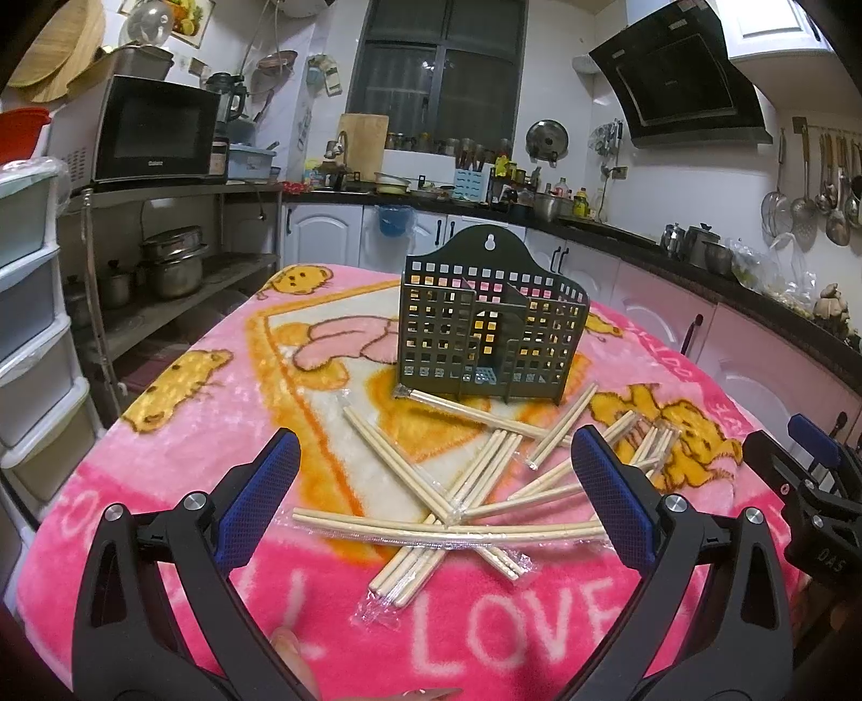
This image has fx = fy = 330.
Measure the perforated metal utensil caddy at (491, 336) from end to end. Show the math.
Actual size ≈ 17.4 cm
Edge pixels: (487, 396), (500, 227)
Size in the image = √((500 − 487)² + (396 − 227)²) = 169 px
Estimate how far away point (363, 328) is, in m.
0.443
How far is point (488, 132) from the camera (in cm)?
189.2
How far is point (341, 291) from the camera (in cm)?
58.2
